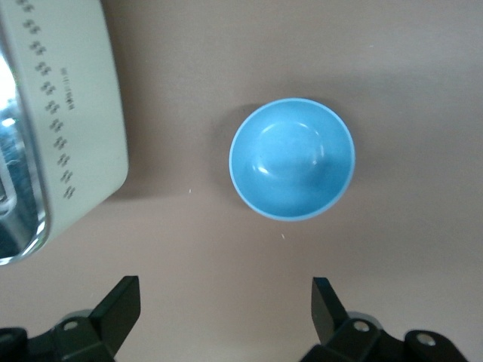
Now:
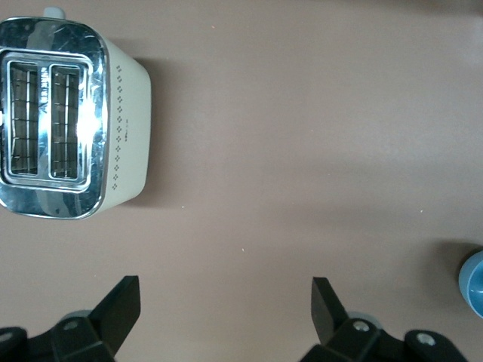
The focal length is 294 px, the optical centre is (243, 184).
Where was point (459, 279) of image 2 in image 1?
out of view
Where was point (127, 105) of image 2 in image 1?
[56, 40]
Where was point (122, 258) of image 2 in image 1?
[123, 268]
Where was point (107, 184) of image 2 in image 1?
[51, 194]
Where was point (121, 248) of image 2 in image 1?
[118, 257]
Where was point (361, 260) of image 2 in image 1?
[453, 229]
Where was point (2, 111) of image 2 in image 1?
out of view
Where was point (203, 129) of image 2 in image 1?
[202, 69]
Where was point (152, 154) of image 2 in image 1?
[131, 121]
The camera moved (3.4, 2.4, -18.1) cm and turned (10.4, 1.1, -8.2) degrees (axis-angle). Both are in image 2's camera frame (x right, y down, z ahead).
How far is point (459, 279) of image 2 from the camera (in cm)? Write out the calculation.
Same point in image 1: out of view, so can't triangulate
Depth ≈ 53.7 cm
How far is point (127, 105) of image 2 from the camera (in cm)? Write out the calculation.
Same point in image 1: (56, 40)
Lens distortion: small
Without the rotation = (56, 40) rotated by (-10.4, -1.1, 8.2) degrees = (80, 77)
Parallax in x = 80 − 127 = -47 px
Pixels from centre = 80 − 243 = -163 px
Depth = (focal length × move right − pixels from centre × move ahead) / parallax = (294 × 3.4 − (-163) × (-18.1)) / (-47) = (999.6 − 2950.3) / (-47) = -1950.7 / (-47) = 41.5 cm
